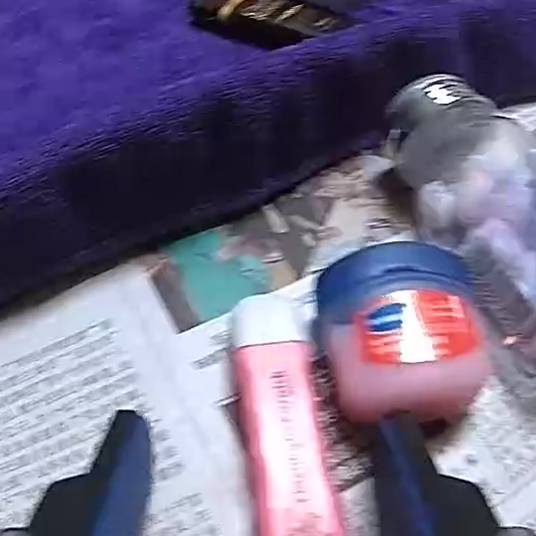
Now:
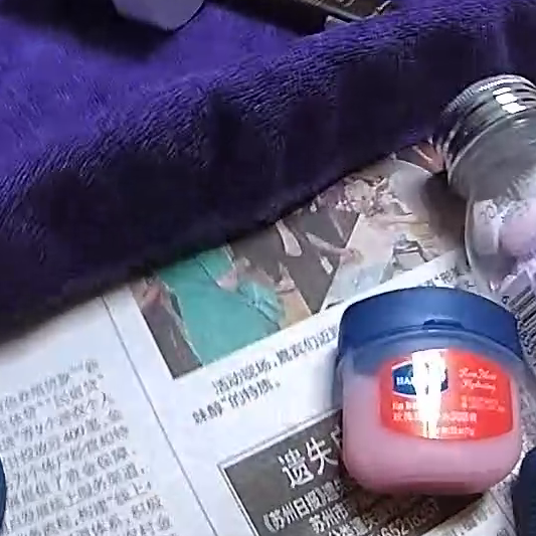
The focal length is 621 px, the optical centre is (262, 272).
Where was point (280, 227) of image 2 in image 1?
[267, 211]
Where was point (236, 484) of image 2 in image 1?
[233, 418]
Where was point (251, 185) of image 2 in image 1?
[242, 171]
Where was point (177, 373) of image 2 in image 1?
[180, 329]
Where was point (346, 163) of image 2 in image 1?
[325, 159]
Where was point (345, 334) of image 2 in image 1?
[322, 290]
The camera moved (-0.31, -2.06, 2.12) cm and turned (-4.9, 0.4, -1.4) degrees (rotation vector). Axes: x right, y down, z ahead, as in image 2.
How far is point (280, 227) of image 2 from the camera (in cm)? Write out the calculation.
In image 1: (267, 211)
Lens distortion: small
With the camera's turn undone = (267, 211) rotated by (4.9, -0.4, 1.4) degrees = (265, 157)
Parallax in y = 157 − 227 = -70 px
Pixels from centre = 157 − 272 = -115 px
Depth = (focal length × move down − pixels from centre × move ahead) / parallax = (621 × (-2.06) − (-115) × 2.12) / (-70) = (-1279.26 − (-243.8)) / (-70) = -1035.46 / (-70) = 14.8 cm
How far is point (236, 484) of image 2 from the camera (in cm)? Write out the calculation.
In image 1: (233, 418)
Lens distortion: too large to triangulate
Depth by eye ≈ 11.3 cm
